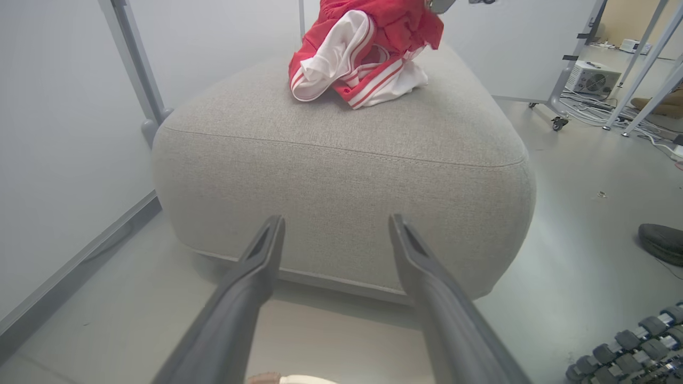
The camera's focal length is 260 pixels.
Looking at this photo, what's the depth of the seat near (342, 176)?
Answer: Estimated at 31.4 cm.
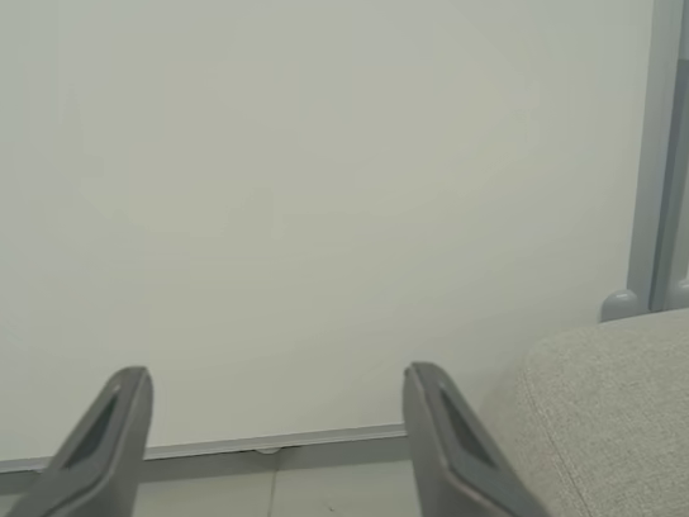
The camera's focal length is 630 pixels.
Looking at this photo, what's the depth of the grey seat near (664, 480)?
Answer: Estimated at 32.8 cm.
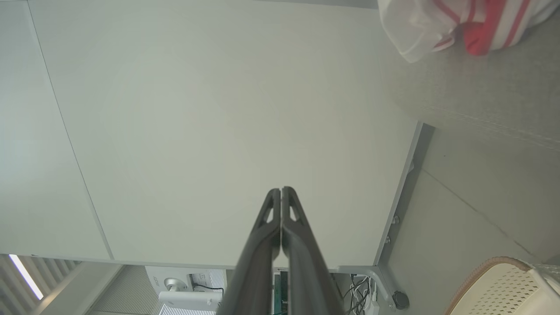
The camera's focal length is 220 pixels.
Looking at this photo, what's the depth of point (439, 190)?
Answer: Estimated at 68.1 cm.
